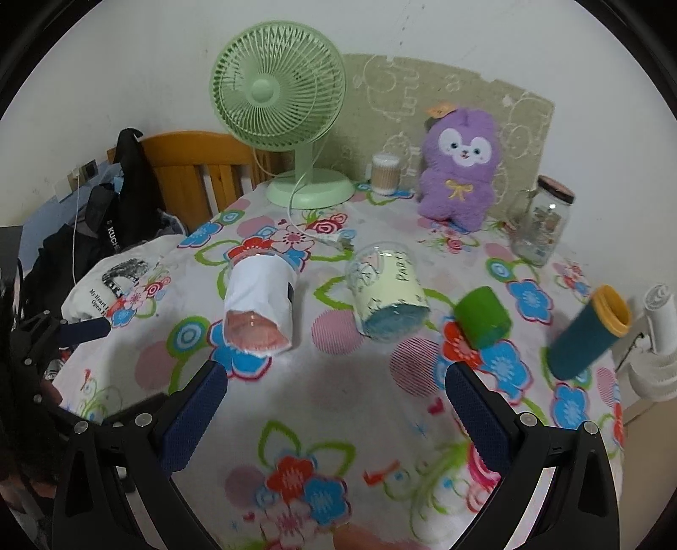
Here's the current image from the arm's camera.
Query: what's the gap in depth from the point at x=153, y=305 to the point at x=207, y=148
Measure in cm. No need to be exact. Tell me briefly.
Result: The point at x=207, y=148 sits 29cm further back.
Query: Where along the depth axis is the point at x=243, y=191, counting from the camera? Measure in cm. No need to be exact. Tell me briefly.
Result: That's 67cm.
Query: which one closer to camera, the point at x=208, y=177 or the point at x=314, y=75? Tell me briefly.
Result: The nearer one is the point at x=314, y=75.
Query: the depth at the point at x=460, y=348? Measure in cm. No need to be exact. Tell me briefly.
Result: Approximately 24cm.
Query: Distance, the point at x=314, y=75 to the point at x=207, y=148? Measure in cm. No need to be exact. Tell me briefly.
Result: I'd say 46cm.
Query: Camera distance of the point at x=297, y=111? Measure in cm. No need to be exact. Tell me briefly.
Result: The point at x=297, y=111 sits about 29cm away.
